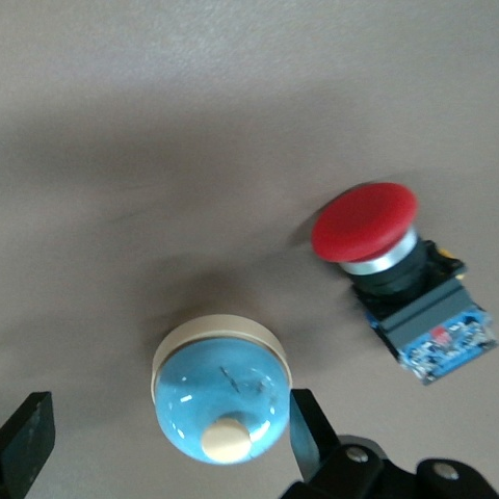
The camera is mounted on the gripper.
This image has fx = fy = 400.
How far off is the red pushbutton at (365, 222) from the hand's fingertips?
0.101 metres
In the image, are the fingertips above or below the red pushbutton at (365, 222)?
below
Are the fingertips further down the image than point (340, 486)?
no
